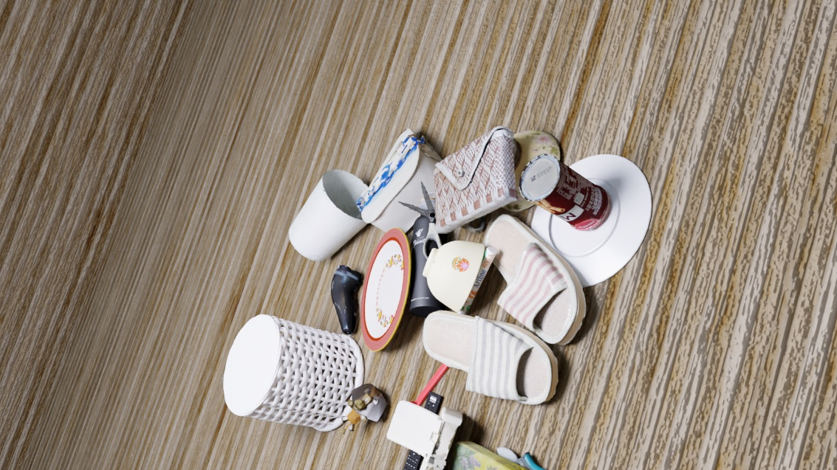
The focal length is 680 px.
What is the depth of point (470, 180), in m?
1.065
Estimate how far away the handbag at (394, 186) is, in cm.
131.8
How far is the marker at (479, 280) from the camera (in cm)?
109.1
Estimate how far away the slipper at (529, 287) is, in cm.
101.8
